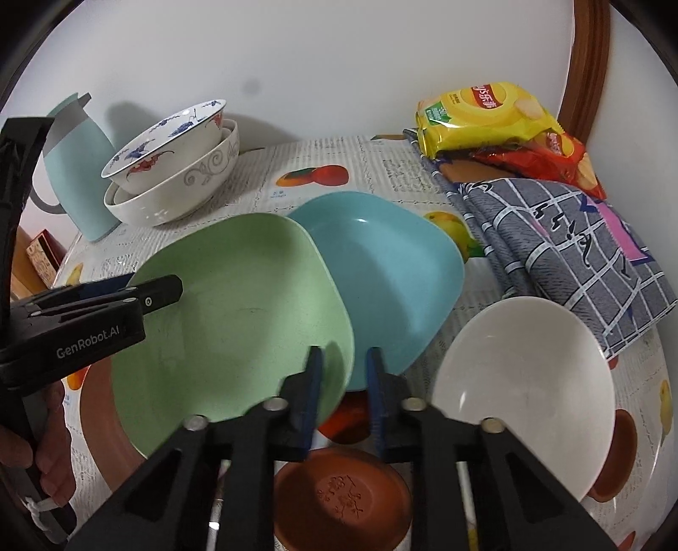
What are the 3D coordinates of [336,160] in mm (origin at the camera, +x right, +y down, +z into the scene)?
(-10, -162, 301)

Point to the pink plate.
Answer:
(99, 428)

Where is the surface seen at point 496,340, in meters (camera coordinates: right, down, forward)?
(0.079, 0.027, 0.118)

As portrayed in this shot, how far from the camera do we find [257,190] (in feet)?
0.885

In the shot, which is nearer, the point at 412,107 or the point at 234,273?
the point at 234,273

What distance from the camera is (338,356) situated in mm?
112

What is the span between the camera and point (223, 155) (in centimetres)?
22.7

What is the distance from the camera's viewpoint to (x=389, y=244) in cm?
20.1

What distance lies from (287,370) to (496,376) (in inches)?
5.26

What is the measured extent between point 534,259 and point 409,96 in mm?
320

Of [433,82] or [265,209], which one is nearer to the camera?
[265,209]

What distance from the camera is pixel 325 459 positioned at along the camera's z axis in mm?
110

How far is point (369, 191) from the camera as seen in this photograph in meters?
0.256

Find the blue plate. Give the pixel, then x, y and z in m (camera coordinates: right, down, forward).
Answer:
[390, 271], at (0.033, -0.013, 0.191)

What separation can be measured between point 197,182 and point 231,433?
0.790 ft

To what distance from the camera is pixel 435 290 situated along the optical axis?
0.172 meters

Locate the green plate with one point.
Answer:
[237, 313]

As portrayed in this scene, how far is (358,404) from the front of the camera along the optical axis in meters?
0.147

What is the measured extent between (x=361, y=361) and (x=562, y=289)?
141mm

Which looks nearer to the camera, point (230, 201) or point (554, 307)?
point (554, 307)
